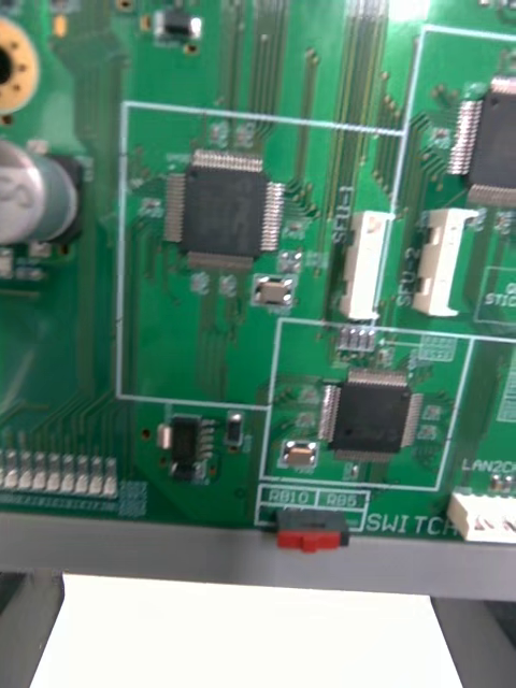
0.1 m — is the board @ (x=214, y=354) closer than that to the camera? (yes/no)
Yes
Please tell me the depth of the spot at pixel (x=398, y=481) as seen from the camera. I need it in meters. Just the number.
0.06
Along the viewing direction, how far away is the spot at pixel (x=469, y=245) (meters)? Just the number.
0.05
What depth does the camera see the spot at pixel (x=419, y=556) at (meters)? Just the number.
0.07
Give an estimate of the distance between the spot at pixel (x=469, y=245) and the board @ (x=214, y=354). I need it in meters. Just the number.
0.04
Depth of the spot at pixel (x=399, y=6) from the viewer (meters)? Just the number.
0.05
What depth would a depth sensor at the camera report for the spot at pixel (x=216, y=525) (meters)? Just the number.
0.06
